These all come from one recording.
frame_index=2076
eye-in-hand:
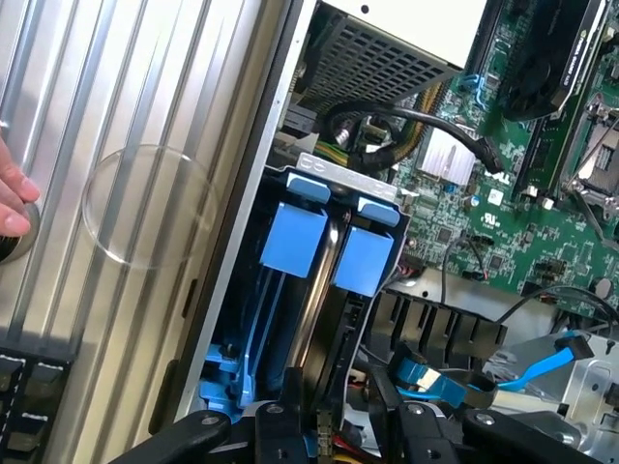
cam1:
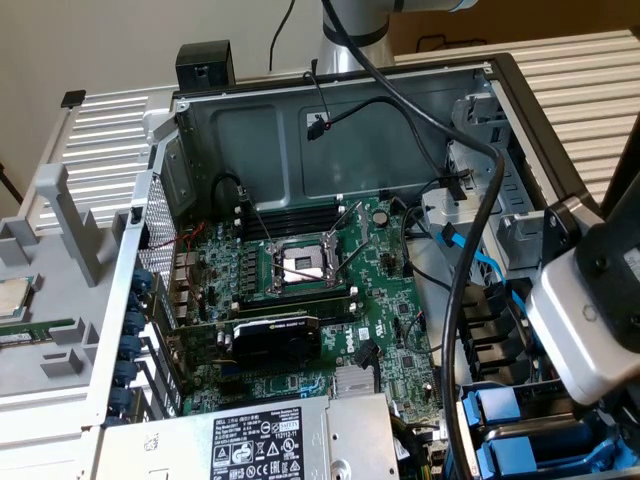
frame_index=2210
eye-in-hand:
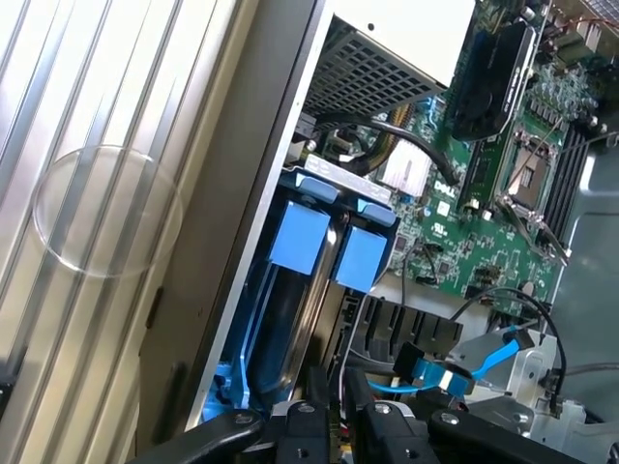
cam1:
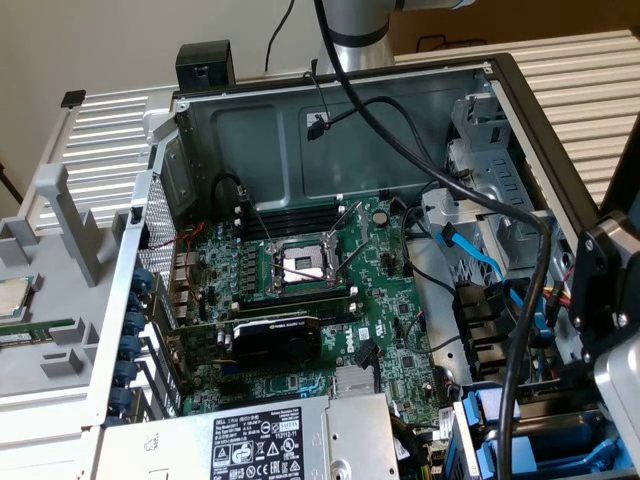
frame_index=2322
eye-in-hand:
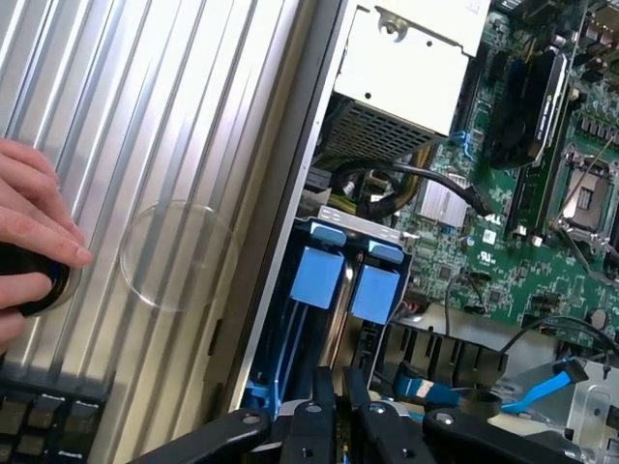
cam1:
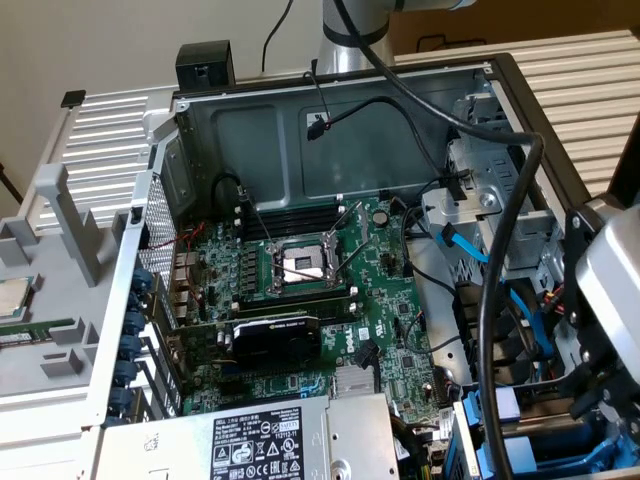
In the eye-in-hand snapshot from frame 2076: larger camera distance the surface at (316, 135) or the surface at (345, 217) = The surface at (316, 135).
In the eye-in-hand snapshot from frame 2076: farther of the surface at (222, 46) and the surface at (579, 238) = The surface at (579, 238).
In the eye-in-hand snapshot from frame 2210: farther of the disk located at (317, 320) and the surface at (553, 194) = The surface at (553, 194).
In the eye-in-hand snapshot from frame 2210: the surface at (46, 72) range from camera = 25.2 centimetres.
